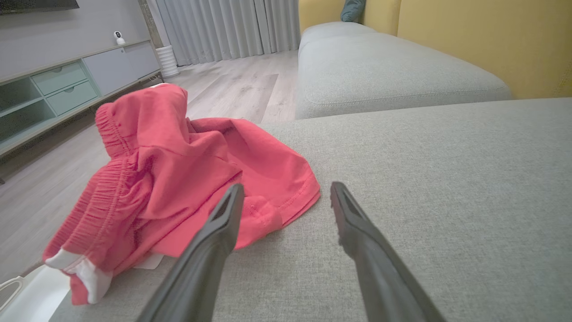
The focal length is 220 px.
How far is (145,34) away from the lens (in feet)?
9.105

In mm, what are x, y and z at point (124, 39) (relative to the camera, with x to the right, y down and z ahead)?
(-1893, -1547, 2474)

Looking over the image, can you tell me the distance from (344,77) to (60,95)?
81.49 inches

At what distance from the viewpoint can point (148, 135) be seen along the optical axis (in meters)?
0.165

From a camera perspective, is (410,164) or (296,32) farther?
(296,32)

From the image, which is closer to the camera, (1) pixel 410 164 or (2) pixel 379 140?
(1) pixel 410 164

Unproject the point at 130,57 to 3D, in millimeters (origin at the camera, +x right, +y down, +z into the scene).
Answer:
(-1634, -1189, 2226)

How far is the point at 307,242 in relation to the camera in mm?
196

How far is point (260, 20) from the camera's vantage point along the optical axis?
3208mm

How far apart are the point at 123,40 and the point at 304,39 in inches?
85.34

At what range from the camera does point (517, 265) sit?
152 millimetres

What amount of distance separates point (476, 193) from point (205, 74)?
314.7cm

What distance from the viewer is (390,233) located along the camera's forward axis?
0.621ft

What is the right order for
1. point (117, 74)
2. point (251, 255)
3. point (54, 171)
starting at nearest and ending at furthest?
point (251, 255) → point (54, 171) → point (117, 74)

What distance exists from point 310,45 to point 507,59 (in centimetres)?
93.7

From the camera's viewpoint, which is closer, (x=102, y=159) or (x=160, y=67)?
(x=102, y=159)

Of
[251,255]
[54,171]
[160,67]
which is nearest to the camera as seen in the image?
[251,255]

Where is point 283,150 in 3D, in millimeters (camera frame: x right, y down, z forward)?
(-3, -23, 239)

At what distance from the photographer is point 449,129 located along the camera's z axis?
302 millimetres

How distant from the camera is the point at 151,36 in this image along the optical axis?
2829mm

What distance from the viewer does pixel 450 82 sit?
21.48 inches

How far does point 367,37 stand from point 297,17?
8.401 feet

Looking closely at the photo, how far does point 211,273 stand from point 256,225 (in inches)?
3.97
